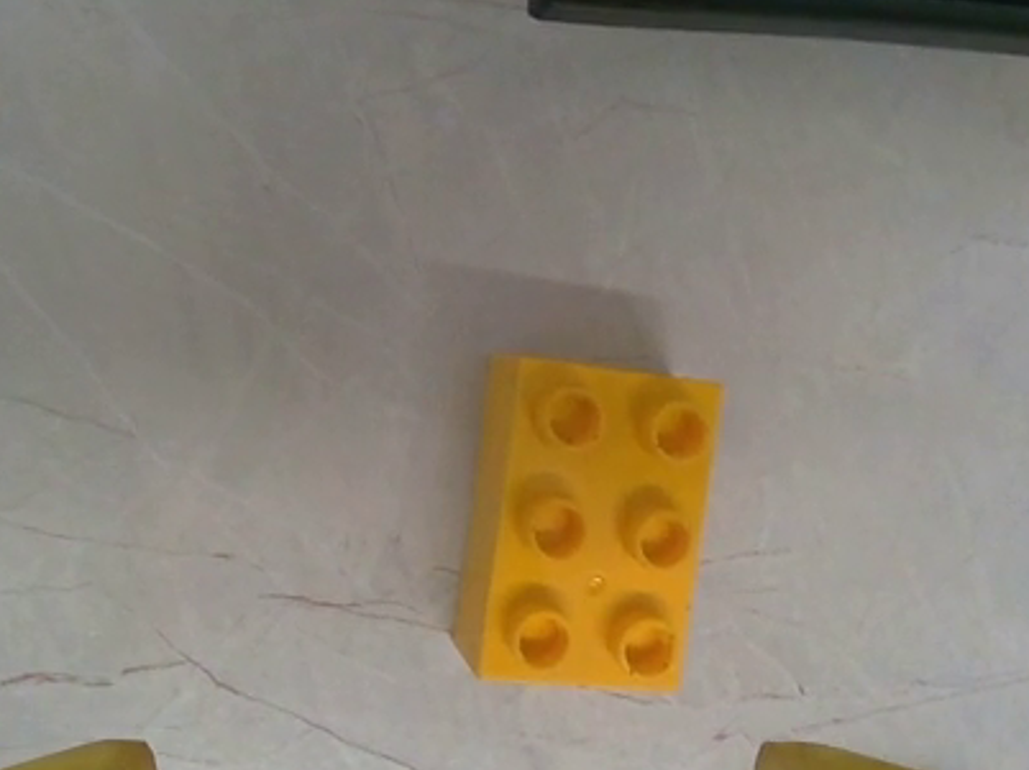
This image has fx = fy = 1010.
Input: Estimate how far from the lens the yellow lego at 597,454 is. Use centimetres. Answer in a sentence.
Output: Along the camera's viewing axis, the yellow lego at 597,454 is 14.7 centimetres out.
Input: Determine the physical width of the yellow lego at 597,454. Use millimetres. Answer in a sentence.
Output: A gripper closing on the yellow lego at 597,454 needs an opening of about 33 millimetres.
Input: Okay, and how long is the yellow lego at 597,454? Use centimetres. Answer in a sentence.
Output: Physically, the yellow lego at 597,454 is about 4.7 centimetres in length.
